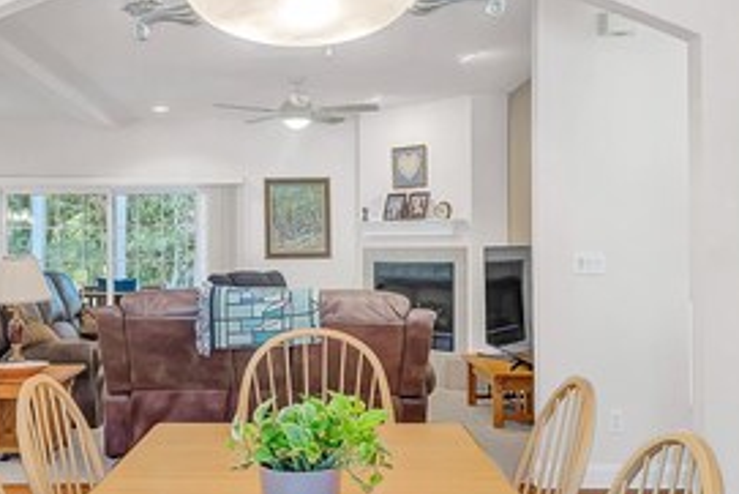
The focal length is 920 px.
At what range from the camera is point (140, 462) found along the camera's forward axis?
216 centimetres

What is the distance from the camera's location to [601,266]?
4.57 meters

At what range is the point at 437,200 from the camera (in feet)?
27.5

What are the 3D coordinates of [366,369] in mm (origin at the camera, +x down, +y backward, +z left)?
(653, -4925, 24)

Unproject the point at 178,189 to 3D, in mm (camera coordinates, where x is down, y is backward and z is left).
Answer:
(-601, -9606, 2023)

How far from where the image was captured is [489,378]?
6677mm

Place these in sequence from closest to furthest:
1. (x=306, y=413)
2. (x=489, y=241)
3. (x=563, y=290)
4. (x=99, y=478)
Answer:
(x=306, y=413) < (x=99, y=478) < (x=563, y=290) < (x=489, y=241)

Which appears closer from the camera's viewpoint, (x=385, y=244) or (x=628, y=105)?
(x=628, y=105)

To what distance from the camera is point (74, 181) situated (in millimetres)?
9376

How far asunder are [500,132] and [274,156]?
2.50 metres

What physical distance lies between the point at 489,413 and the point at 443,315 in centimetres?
186

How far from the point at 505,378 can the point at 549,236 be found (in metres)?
1.82

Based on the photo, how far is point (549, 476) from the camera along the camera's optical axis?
2717mm

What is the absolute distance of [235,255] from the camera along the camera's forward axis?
9545 millimetres

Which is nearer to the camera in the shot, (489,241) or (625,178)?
(625,178)

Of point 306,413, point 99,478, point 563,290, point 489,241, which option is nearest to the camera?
point 306,413

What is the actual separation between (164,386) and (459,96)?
4.16 metres

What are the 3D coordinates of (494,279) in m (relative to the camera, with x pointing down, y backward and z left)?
(0.26, -7.36, -0.97)

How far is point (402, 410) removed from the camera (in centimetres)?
510

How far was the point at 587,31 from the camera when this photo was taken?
4.67 m

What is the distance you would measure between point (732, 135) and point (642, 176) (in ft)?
3.78

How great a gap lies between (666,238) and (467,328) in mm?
3665

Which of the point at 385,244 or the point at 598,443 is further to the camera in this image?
the point at 385,244
